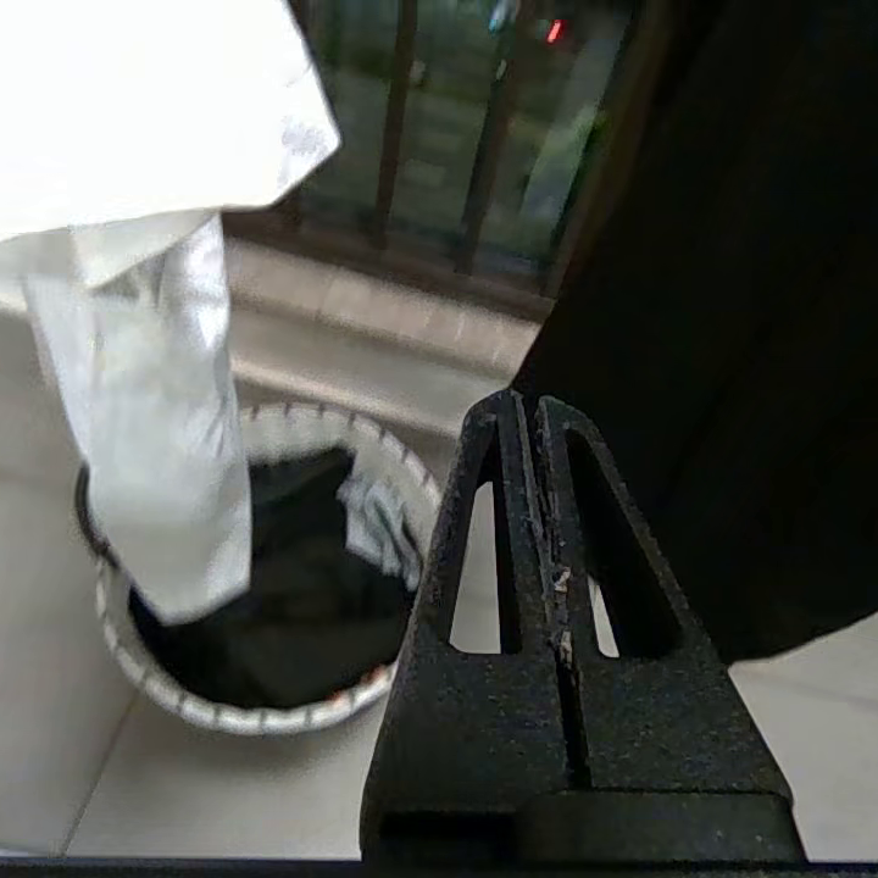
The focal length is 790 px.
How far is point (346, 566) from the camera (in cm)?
85.6
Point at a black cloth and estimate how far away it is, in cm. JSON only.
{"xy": [303, 635], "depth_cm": 79.6}
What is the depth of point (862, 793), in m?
1.11
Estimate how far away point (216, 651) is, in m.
0.81
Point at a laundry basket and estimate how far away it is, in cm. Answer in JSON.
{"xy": [296, 428], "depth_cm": 93.7}
